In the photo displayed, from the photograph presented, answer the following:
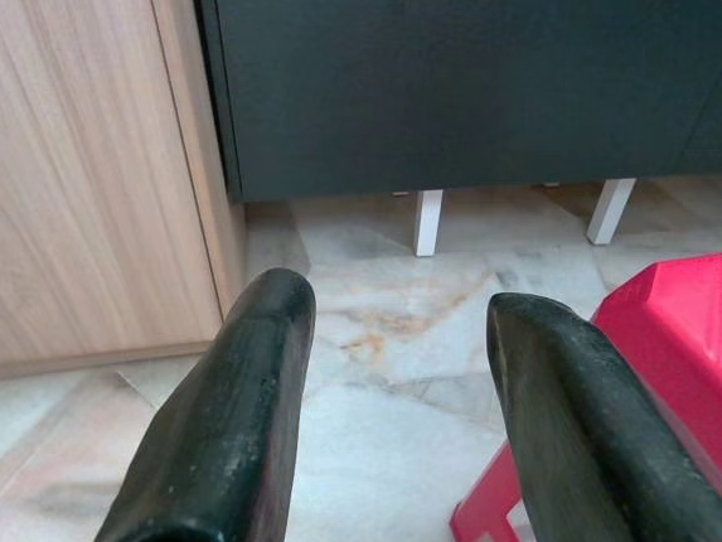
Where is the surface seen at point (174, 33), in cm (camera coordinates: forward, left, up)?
(48.9, 17.7, 22.6)

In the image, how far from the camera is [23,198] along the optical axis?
1.849 ft

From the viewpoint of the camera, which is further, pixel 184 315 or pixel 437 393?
pixel 437 393

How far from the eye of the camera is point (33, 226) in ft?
1.927

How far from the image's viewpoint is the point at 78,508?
0.653 metres

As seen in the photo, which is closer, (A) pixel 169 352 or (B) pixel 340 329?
(A) pixel 169 352

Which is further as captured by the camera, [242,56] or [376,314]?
[376,314]

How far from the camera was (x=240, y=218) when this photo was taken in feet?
3.008

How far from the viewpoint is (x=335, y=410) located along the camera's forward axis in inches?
30.55

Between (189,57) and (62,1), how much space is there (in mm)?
136

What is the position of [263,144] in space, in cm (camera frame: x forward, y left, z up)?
(74.7, 14.0, 18.3)

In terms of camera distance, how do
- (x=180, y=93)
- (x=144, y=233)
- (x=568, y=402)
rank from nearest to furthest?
(x=568, y=402)
(x=180, y=93)
(x=144, y=233)

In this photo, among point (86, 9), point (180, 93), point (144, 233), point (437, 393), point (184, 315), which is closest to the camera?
point (86, 9)

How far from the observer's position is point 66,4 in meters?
0.453

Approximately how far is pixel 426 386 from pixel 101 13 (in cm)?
63.9

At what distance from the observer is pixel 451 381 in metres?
0.823

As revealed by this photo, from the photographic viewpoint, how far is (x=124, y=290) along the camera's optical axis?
0.668 metres

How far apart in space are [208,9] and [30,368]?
557mm

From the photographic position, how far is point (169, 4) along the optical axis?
47.5 cm

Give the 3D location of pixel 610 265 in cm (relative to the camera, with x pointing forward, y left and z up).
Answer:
(106.3, -51.8, 1.2)

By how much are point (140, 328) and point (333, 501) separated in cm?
35.0

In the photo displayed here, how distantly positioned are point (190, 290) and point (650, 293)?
0.543 m

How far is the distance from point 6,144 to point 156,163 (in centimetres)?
14.3
